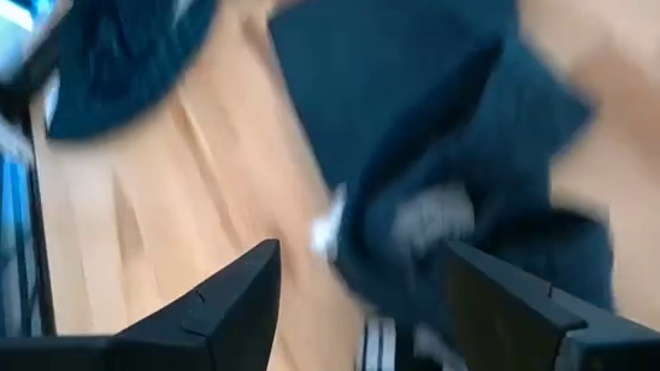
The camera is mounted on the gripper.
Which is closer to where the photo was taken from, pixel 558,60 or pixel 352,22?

pixel 558,60

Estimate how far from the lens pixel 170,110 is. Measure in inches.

15.2

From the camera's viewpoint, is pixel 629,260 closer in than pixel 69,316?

yes

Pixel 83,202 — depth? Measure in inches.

16.2

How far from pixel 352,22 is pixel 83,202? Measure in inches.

13.3

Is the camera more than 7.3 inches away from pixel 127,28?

yes

